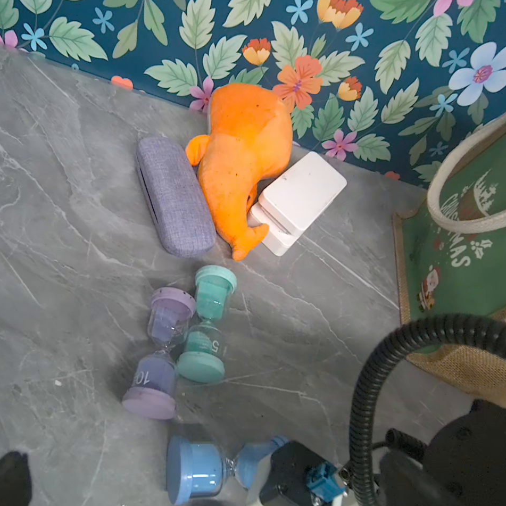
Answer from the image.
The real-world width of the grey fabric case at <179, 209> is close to 0.060m.
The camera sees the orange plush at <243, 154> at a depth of 0.419m.
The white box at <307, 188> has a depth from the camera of 0.448m.
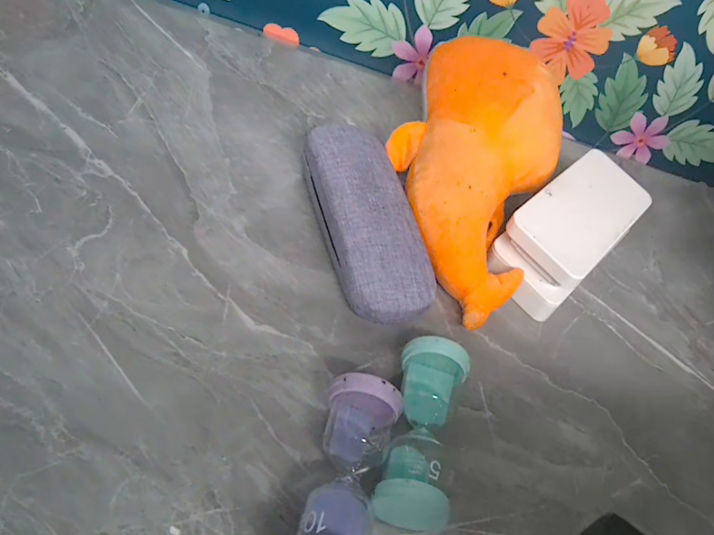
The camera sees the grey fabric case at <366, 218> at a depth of 0.391m.
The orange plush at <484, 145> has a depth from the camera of 0.424m.
